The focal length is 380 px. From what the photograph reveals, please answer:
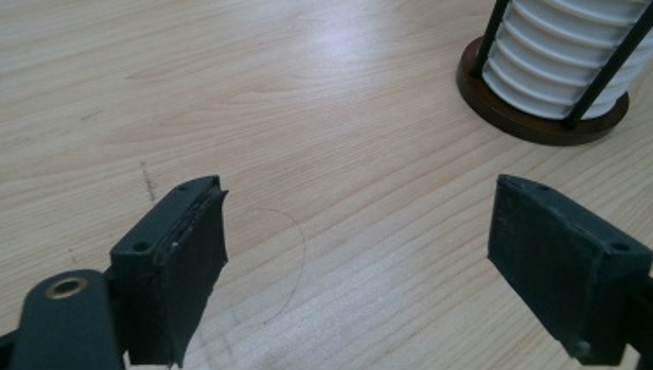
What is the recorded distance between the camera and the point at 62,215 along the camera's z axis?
0.632 ft

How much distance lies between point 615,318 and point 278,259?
13.7 cm

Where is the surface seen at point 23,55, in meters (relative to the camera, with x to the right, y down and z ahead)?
(-0.219, -0.094, 0.266)

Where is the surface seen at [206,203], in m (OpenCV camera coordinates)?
(-0.028, 0.004, 0.088)

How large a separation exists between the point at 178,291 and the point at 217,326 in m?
0.10

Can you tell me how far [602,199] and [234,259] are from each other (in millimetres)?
199

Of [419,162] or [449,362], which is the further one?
[419,162]

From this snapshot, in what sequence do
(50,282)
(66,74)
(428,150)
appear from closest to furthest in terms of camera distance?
(50,282)
(428,150)
(66,74)

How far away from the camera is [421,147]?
0.23 meters

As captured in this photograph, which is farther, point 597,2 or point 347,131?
point 347,131

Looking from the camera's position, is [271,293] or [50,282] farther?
[271,293]

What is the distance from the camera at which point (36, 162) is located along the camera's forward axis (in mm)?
211

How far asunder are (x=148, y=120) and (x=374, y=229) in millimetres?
153

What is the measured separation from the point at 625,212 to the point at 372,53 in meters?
0.18

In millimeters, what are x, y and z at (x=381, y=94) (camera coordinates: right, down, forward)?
(36, -61, 255)

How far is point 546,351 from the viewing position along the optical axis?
0.17 metres

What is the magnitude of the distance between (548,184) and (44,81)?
325 millimetres

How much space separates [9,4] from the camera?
0.30m

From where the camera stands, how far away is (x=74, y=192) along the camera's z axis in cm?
20.1

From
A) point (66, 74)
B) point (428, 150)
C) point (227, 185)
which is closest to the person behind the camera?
point (227, 185)

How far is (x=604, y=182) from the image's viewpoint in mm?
218

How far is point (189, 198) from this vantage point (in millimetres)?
86

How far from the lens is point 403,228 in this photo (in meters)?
0.20
